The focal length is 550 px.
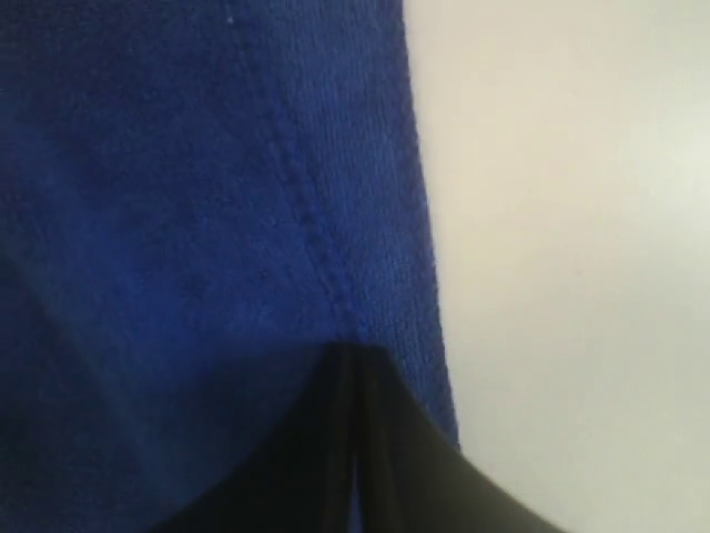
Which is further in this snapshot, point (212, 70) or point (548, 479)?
point (548, 479)

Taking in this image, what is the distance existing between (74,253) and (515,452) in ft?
0.354

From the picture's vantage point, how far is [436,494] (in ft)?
0.218

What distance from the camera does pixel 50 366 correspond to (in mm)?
118

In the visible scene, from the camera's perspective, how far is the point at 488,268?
12.3 cm

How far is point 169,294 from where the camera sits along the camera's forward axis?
117mm

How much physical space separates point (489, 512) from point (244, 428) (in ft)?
0.236

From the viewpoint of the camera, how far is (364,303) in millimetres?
118

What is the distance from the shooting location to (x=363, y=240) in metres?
0.116

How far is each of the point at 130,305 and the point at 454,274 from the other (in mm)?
71

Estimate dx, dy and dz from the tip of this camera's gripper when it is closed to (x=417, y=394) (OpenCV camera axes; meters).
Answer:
(0.015, 0.002, 0.003)

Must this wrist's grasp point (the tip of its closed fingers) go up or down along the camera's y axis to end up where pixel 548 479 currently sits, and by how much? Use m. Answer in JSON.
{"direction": "down", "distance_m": 0.024}

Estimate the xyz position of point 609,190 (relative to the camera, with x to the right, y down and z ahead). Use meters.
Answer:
(0.058, -0.012, 0.124)

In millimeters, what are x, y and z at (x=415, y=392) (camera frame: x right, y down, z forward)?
(14, 33, 123)

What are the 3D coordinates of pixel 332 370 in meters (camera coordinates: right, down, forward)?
(-0.004, 0.023, 0.102)

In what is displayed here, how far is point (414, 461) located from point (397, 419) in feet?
0.038

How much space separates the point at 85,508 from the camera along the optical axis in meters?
0.123

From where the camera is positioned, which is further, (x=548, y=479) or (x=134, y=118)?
(x=548, y=479)

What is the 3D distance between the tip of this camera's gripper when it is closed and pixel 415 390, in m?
0.015

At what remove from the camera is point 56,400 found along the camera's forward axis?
11.9 centimetres

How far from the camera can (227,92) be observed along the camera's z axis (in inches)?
4.34

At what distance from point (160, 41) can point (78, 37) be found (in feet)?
0.051

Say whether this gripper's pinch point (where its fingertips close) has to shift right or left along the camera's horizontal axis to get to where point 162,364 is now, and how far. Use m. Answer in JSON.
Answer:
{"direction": "left", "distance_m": 0.041}
